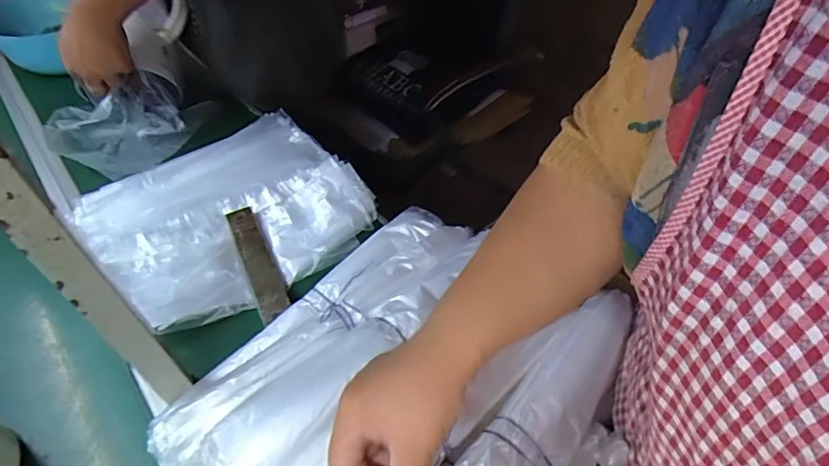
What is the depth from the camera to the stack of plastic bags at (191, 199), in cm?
74.1
